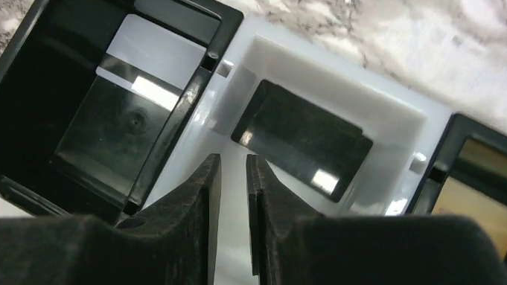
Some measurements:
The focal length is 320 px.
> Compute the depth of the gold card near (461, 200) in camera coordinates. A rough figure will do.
Around 225mm.
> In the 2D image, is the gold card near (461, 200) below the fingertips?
Yes.
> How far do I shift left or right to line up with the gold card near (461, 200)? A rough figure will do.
Right 156mm.
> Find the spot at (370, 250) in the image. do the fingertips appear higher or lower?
Higher.
